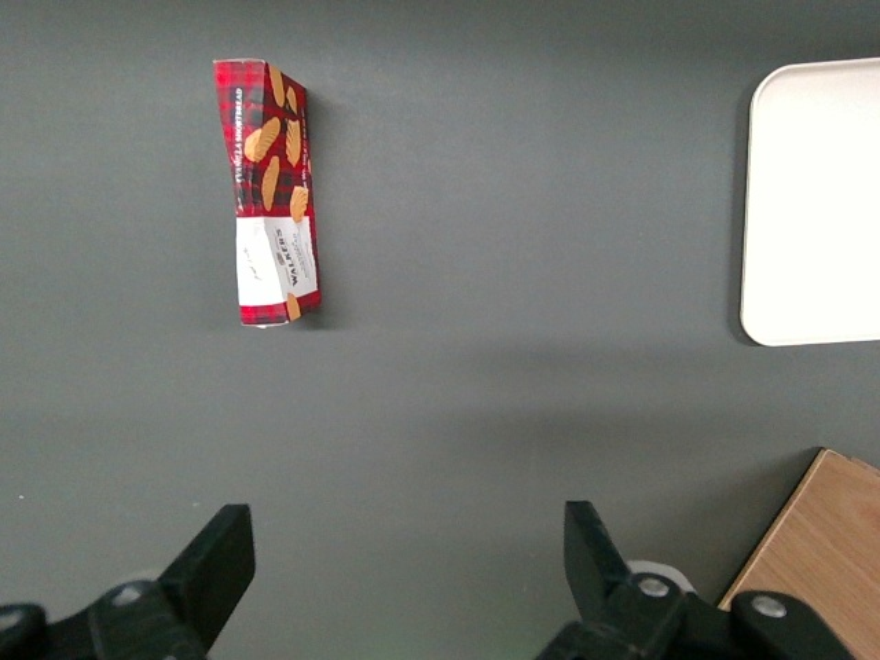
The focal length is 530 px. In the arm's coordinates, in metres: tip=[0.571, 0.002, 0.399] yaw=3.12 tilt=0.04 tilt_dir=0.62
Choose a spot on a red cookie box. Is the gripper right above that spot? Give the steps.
Red cookie box: pixel (271, 193)
Spot straight below the gripper: (441, 316)
Gap right in the image ≈ -0.143 m
Gap up in the image ≈ 0.120 m
Image right, in the arm's axes = (cos(yaw), sin(yaw)) = (cos(3.12), sin(3.12)) = (-1.000, 0.022)
Image up, in the arm's axes = (-sin(yaw), cos(yaw)) = (-0.022, -1.000)
Move = gap right · image right + gap up · image up = -0.143 · (-1.000, 0.022) + 0.120 · (-0.022, -1.000) = (0.140, -0.123) m
New position = tip + move = (0.571, 0.002) + (0.140, -0.123) = (0.711, -0.121) m
Distance to move = √(0.140² + (-0.123)²) = 0.186 m
Lined up (within 0.02 m)? 0.186 ≥ 0.02, so no
